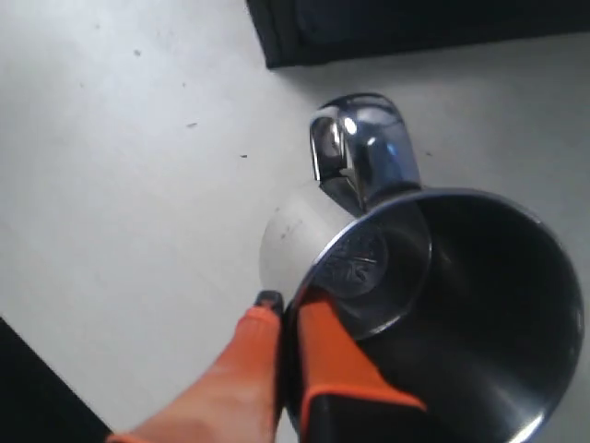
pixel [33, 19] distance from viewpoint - 0.31 meters
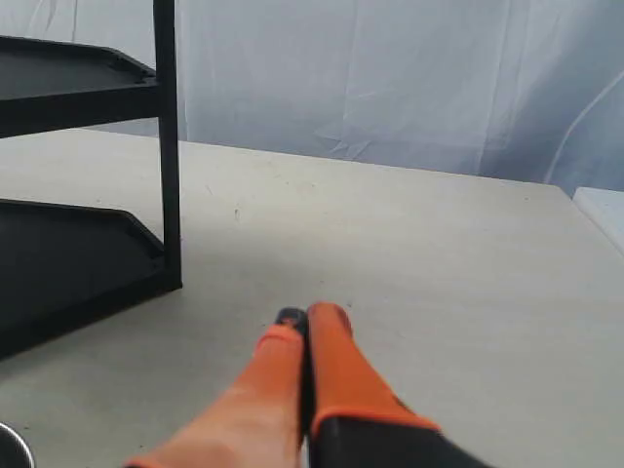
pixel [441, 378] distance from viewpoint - 0.37 meters
